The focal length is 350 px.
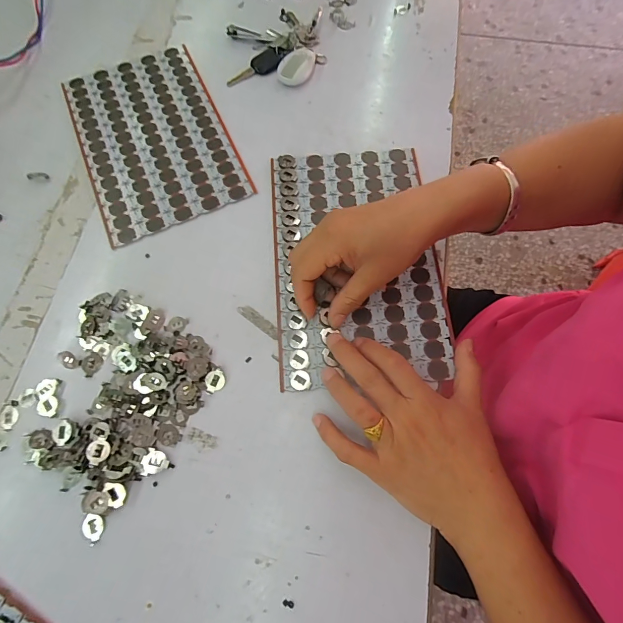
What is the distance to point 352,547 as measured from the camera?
0.268m

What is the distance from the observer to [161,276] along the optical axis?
0.344m

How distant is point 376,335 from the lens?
1.052 feet

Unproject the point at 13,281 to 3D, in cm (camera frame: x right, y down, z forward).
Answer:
(-29.1, -2.9, 34.7)

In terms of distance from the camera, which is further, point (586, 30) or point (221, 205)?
point (586, 30)

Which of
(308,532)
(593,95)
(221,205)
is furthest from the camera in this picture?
(593,95)

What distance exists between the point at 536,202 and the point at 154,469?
1.245 feet

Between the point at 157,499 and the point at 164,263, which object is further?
the point at 164,263

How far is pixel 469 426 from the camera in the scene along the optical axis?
26.9 centimetres

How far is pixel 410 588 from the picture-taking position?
0.257 meters

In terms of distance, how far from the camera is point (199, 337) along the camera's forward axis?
12.79 inches

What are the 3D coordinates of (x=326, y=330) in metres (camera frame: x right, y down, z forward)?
(0.013, 0.017, 0.319)

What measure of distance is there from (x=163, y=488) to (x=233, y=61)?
48.1 cm

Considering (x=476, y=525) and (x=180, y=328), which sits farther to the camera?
(x=180, y=328)

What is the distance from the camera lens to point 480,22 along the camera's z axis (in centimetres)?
157.6

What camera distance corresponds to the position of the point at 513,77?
1422 mm

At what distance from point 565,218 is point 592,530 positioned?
0.253m

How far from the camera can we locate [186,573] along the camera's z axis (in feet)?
0.863

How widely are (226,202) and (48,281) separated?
18.9 cm

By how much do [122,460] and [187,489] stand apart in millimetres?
57

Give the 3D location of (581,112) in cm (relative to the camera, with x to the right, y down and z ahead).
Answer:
(105.9, -77.9, 138.9)

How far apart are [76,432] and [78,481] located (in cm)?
3.8

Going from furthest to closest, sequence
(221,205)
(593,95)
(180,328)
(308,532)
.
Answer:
(593,95), (221,205), (180,328), (308,532)
